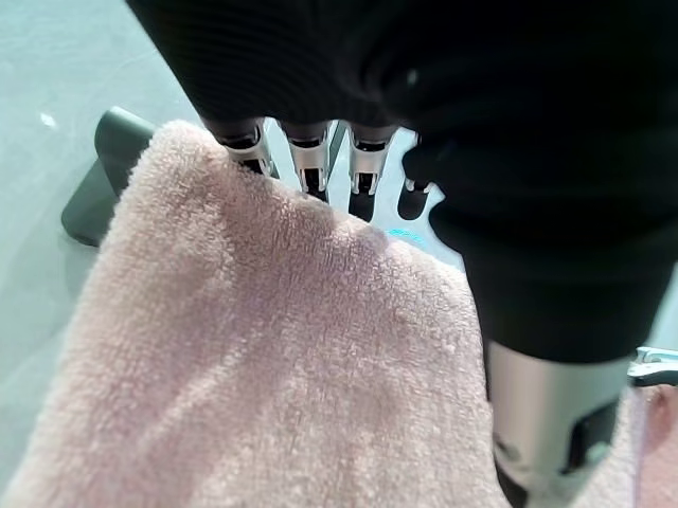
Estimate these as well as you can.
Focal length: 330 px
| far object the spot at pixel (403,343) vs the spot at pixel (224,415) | the spot at pixel (403,343) |
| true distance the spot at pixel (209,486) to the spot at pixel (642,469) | 20.6 centimeters |
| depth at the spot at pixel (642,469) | 16.5 centimeters |
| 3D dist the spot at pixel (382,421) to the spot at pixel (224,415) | 6.6 centimeters |
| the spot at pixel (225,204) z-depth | 15.1 centimeters |
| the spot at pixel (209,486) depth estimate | 12.5 centimeters |
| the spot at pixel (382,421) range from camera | 14.2 centimeters |
